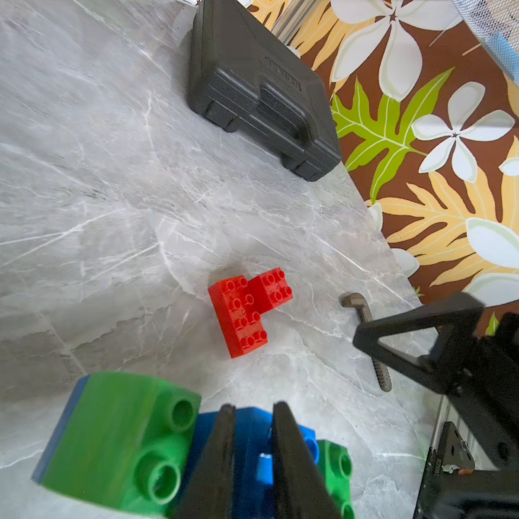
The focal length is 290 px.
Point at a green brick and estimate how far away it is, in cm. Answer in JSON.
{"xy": [116, 466], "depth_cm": 8.1}
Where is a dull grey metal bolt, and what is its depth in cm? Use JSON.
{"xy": [353, 301], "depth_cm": 40.1}
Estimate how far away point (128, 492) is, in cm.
8.0
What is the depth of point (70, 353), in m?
0.186
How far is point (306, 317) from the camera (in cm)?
34.5
